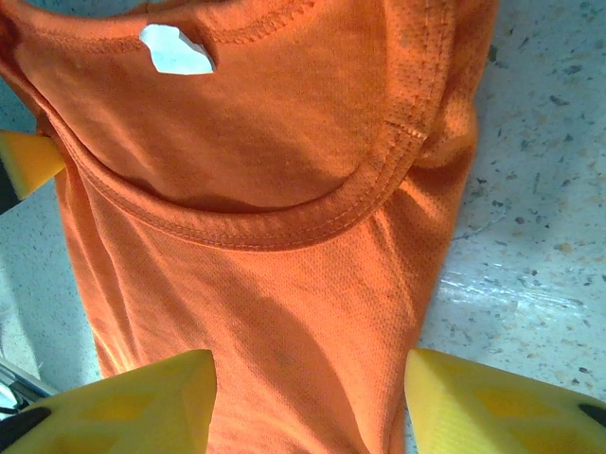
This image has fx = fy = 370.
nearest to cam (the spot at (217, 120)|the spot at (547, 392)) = The spot at (547, 392)
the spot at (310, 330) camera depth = 0.15 m
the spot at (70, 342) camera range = 0.34 m
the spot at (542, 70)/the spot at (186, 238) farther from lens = The spot at (186, 238)
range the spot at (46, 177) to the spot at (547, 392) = 0.22 m
